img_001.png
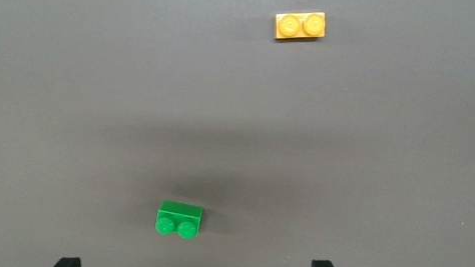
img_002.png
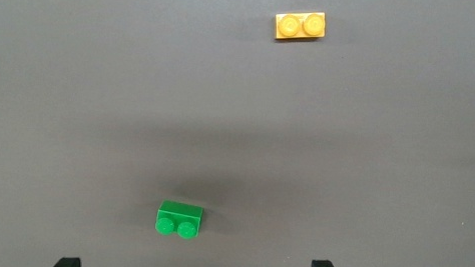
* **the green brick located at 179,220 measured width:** 4.4 cm
